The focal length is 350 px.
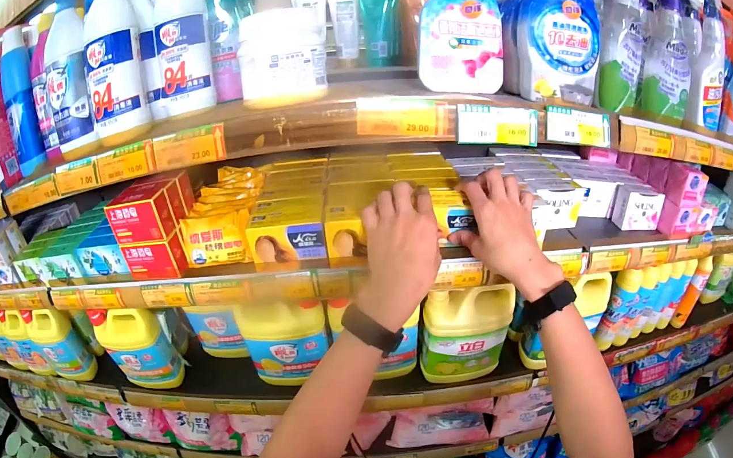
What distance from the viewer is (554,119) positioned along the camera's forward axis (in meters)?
0.33

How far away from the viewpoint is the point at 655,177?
0.47 meters

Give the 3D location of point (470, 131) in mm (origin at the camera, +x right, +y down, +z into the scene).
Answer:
(103, -99, 335)

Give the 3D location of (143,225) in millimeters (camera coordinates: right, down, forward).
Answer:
(-291, -11, 393)

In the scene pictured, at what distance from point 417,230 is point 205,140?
24.2 centimetres

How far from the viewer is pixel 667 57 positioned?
0.30m

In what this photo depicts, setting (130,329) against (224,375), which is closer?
(130,329)

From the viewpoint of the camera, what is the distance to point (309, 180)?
20.04 inches

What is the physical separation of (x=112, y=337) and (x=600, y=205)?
896mm

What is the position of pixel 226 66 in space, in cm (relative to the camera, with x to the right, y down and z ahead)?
(-20.2, -23.8, 44.4)

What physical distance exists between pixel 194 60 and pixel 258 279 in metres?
0.30

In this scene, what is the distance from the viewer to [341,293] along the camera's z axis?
45.3 centimetres

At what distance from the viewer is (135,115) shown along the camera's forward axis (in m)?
0.34

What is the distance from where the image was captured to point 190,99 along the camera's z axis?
0.39 metres

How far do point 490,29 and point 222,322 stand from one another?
0.64 metres

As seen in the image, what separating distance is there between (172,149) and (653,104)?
24.98 inches

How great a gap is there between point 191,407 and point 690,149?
39.33 inches

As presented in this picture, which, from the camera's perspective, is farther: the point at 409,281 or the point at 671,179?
the point at 671,179

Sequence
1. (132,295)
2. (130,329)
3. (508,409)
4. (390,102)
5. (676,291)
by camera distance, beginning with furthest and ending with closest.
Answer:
(508,409) > (676,291) > (130,329) > (132,295) > (390,102)

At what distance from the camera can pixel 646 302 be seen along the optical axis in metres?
0.56

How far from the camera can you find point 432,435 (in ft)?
2.38

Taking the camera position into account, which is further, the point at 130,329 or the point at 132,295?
the point at 130,329

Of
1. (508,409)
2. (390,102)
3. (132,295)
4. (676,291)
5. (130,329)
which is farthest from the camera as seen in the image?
(508,409)
